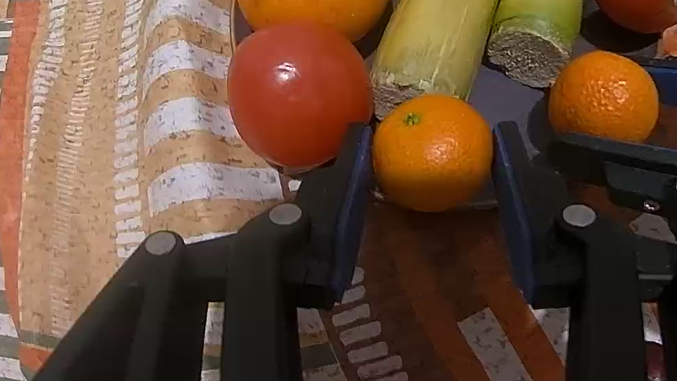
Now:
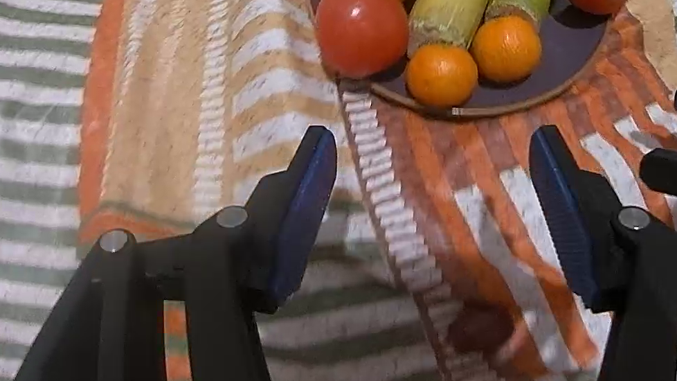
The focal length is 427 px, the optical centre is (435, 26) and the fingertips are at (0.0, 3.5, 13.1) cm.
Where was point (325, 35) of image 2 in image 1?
[240, 114]
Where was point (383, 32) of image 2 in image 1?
[328, 102]
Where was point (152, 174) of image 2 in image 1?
[70, 291]
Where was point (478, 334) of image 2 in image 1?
out of view
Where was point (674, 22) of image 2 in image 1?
out of view
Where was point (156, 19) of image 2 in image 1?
[64, 69]
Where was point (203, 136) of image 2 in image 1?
[121, 237]
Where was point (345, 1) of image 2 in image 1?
[267, 57]
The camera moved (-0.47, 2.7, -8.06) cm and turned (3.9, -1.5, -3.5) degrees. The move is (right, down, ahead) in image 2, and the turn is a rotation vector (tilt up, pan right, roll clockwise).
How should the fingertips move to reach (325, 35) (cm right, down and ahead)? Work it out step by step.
In image 1: (240, 114)
Lens distortion: noticeable, but triangulation still works here
Without the rotation = (240, 114) rotated by (-3.9, 1.5, 3.5) degrees = (245, 132)
Disparity in y = 132 - 35 = 97 px
Pixels from centre = 132 - 26 = 106 px
Depth = (focal length × move down - pixels from centre × move ahead) / disparity = (427 × 2.7 - 106 × (-8.06)) / 97 = (1152.9 - (-854.36)) / 97 = 2007.26 / 97 = 20.7 cm
Right of the camera ≈ -5.5 cm
Down from the camera ≈ 0.5 cm
Offset = (right, down, depth) - fingertips = (-5.5, 0.5, 20.7) - (0.0, 3.5, 13.1) = (-5.5, -3.0, 7.6) cm
Is that point where the fingertips would close? no
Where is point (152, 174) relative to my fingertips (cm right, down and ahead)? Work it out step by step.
In image 1: (70, 291)
Lens distortion: too large to triangulate
Depth by eye ≈ 17.3 cm
Right of the camera ≈ -14.5 cm
Down from the camera ≈ 7.6 cm
Offset = (right, down, depth) - fingertips = (-14.5, 7.6, 17.3) - (0.0, 3.5, 13.1) = (-14.5, 4.1, 4.2) cm
Is that point where the fingertips would close? no
